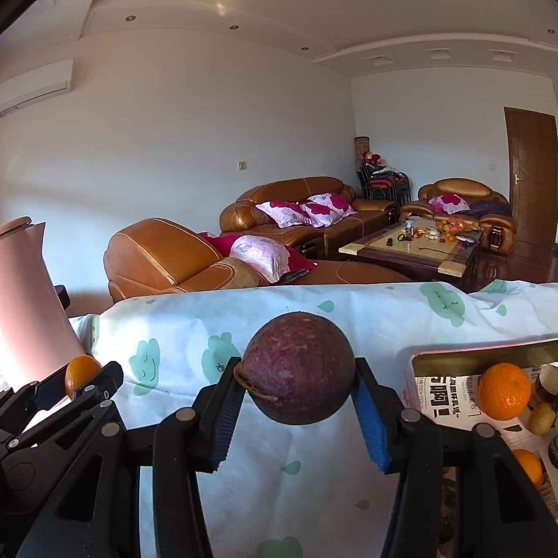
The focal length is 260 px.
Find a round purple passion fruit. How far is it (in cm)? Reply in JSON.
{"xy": [299, 368], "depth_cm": 9.3}
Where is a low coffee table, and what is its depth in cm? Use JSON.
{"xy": [413, 249], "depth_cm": 147.9}
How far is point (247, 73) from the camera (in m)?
2.18
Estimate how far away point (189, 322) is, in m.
0.24
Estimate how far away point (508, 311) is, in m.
0.19
